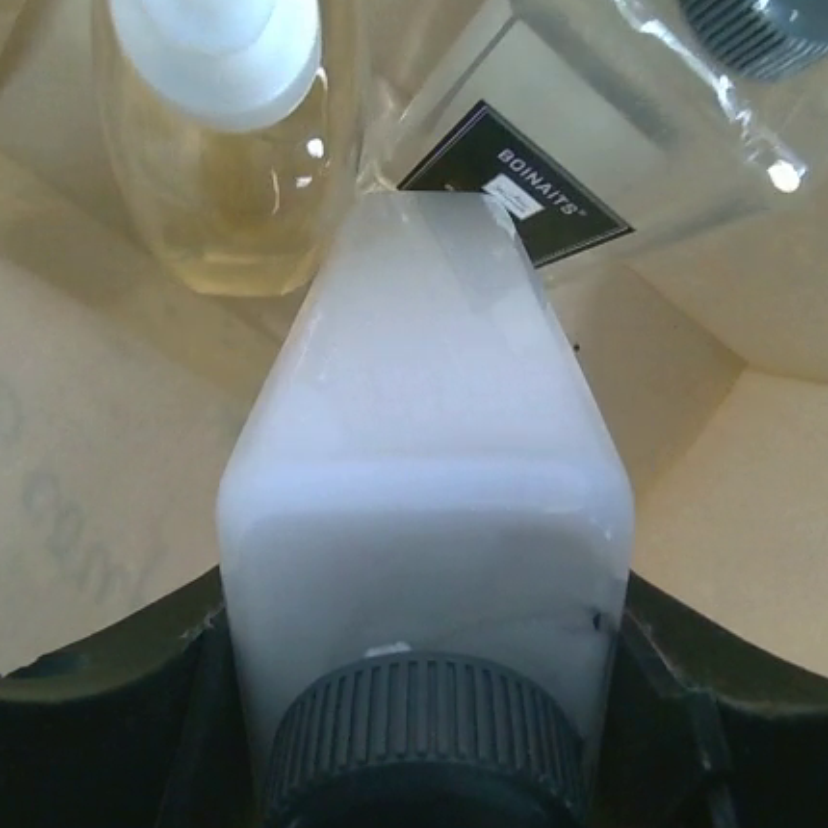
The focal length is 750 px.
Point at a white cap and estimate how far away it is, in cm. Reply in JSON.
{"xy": [218, 35], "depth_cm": 10.5}
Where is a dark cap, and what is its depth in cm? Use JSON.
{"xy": [424, 771], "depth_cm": 6.9}
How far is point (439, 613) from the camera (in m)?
0.080
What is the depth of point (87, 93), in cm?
24.6
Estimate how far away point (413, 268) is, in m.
0.135
